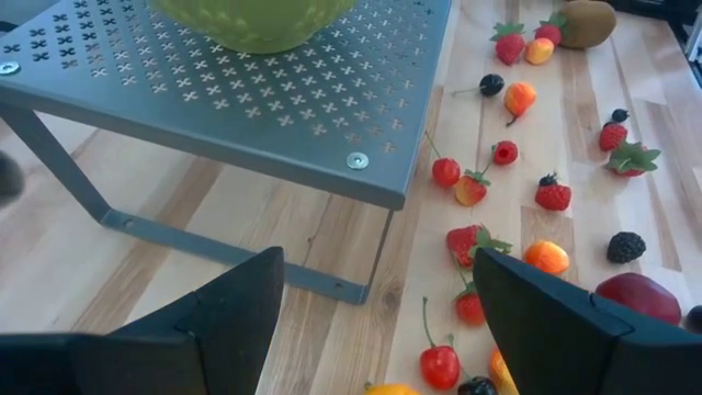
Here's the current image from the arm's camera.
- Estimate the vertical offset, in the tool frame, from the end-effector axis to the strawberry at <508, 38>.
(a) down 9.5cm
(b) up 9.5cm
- (b) up 9.5cm
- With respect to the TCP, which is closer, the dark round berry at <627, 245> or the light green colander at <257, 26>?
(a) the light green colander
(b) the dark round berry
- (a) the light green colander
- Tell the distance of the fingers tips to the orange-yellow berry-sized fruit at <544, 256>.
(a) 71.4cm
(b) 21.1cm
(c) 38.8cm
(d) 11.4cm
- (b) 21.1cm
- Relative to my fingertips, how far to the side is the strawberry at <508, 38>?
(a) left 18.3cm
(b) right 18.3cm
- (b) right 18.3cm
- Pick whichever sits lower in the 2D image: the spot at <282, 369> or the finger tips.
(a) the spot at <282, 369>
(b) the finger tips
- (a) the spot at <282, 369>
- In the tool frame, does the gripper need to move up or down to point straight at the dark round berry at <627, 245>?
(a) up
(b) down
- (b) down
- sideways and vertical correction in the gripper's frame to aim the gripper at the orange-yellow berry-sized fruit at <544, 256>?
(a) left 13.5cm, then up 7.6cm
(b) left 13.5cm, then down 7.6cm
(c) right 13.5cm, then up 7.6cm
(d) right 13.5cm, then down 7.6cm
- (d) right 13.5cm, then down 7.6cm
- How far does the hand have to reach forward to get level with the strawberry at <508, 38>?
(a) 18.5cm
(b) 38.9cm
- (b) 38.9cm
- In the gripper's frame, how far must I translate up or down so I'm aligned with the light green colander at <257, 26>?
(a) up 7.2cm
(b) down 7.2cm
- (a) up 7.2cm
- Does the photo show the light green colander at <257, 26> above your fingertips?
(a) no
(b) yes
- (b) yes
